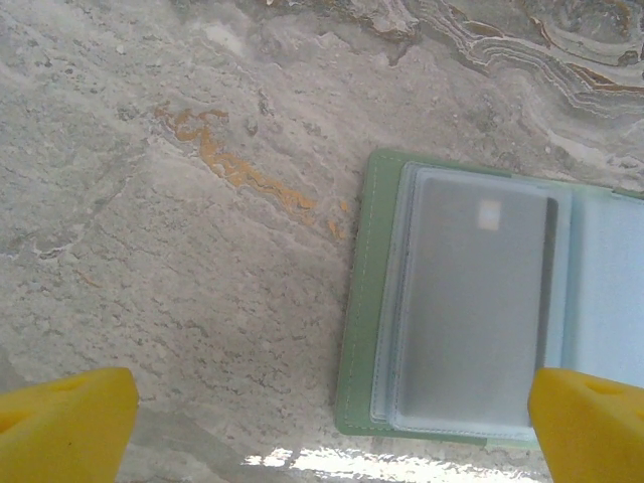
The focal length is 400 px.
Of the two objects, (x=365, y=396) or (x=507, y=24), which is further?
(x=507, y=24)

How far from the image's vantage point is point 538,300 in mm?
154

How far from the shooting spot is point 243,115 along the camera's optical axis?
0.154m

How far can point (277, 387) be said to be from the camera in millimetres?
145

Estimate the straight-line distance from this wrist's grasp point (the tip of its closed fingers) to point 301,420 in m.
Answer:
0.061

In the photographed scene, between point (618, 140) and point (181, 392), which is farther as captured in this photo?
point (618, 140)

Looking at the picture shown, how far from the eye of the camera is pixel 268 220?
0.495ft

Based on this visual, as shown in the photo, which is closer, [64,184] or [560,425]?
[560,425]

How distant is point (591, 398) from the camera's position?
7.3 centimetres

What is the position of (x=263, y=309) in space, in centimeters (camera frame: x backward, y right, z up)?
(-14.8, -2.4, -2.5)

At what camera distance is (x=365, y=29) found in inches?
6.33

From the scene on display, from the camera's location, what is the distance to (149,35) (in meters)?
0.154

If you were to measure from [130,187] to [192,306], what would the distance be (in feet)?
0.166

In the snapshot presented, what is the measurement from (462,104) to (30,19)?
6.80 inches

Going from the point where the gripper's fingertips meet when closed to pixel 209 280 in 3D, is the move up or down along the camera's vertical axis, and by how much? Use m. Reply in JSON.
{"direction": "up", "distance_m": 0.021}

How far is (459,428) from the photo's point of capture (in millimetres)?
144

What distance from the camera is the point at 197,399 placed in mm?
143

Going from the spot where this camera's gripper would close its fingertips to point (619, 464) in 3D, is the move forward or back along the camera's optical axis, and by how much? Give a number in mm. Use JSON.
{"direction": "back", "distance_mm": 27}

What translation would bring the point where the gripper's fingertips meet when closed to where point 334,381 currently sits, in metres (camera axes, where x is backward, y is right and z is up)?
(-0.054, 0.002, -0.017)

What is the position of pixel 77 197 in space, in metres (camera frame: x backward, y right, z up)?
(-0.146, -0.093, 0.017)

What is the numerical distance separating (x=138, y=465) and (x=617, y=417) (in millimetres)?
146

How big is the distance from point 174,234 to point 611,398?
0.137m

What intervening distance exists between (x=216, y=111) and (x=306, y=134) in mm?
36

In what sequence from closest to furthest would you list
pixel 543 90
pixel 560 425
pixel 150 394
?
pixel 560 425 → pixel 150 394 → pixel 543 90

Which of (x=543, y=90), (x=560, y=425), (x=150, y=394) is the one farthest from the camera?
(x=543, y=90)

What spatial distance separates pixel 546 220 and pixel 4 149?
0.211 m

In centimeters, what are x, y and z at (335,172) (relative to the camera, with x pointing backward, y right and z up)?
(-15.4, 0.3, 2.7)
